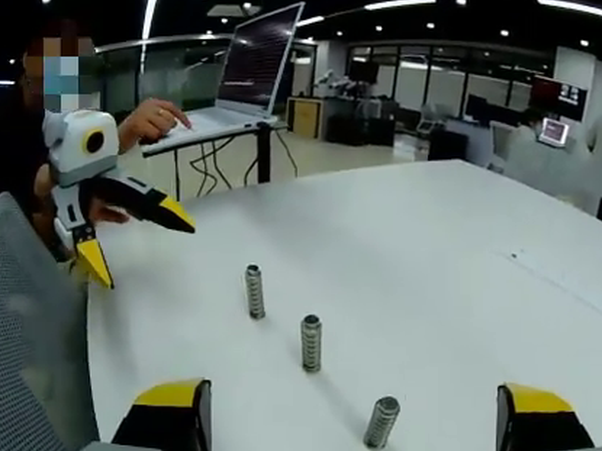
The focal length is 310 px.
Input: Camera distance of the spot at pixel 240,155? Reply in plain English.
Output: From where the picture was taken, the spot at pixel 240,155 is about 3.934 metres away.
Input: Depth reading at the spot at pixel 138,183? Reply in plain English.
Output: The spot at pixel 138,183 lies at roughly 0.303 metres from the camera.
Input: Estimate how far from the lens the spot at pixel 434,208 is. Reply in plain English.
Output: Measured from the camera, the spot at pixel 434,208 is 0.586 metres away.
